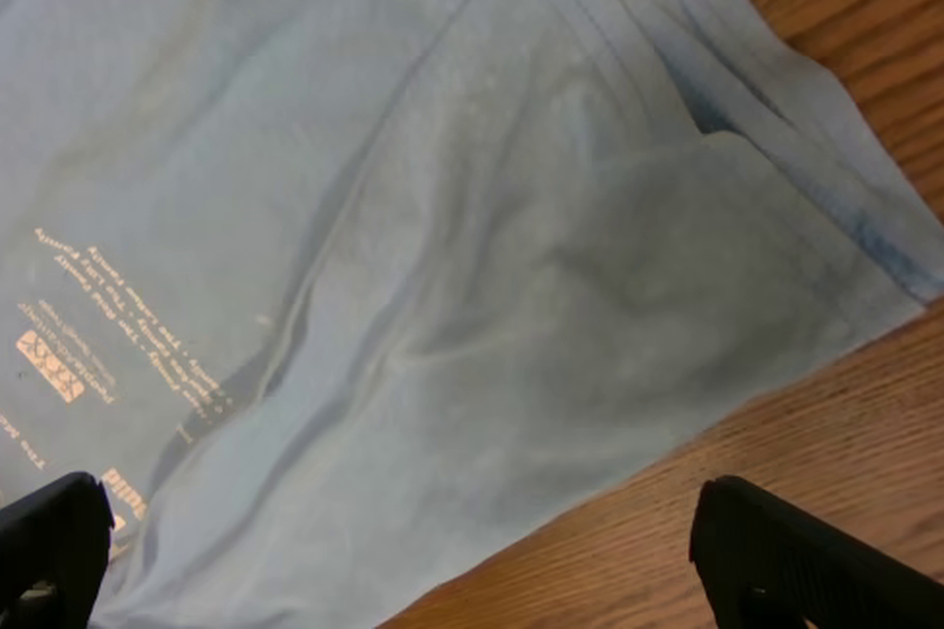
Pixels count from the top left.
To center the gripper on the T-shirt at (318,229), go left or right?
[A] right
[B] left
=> B
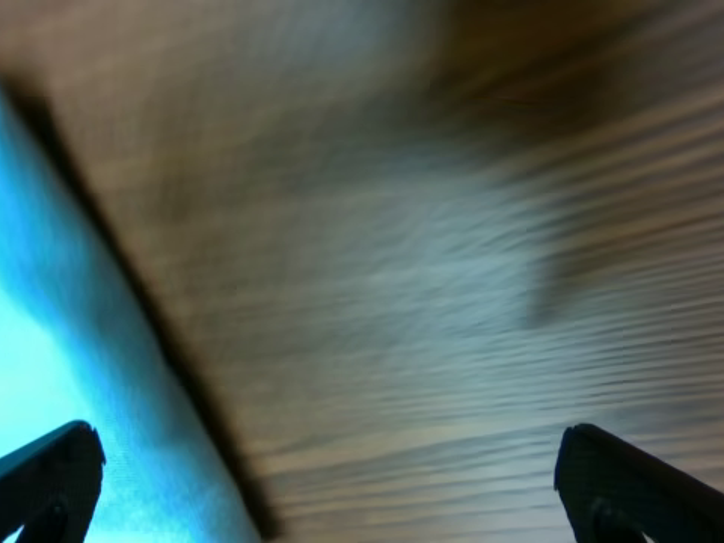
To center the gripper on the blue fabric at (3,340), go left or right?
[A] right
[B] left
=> B
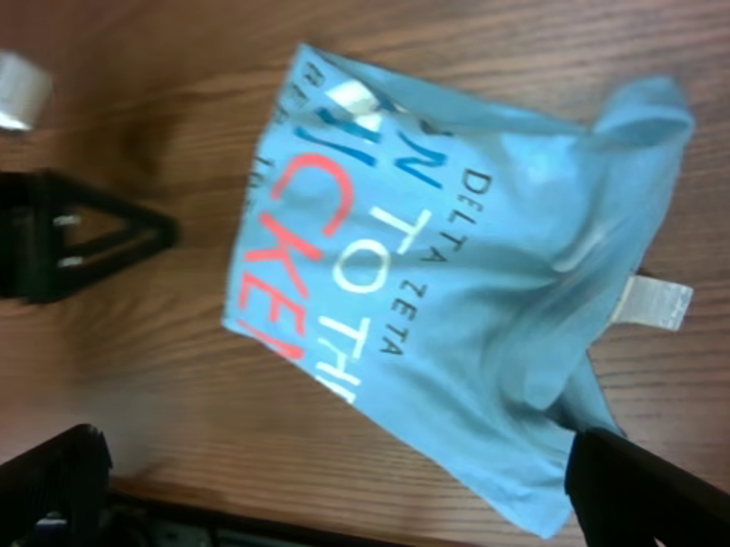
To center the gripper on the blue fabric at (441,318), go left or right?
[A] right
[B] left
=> A
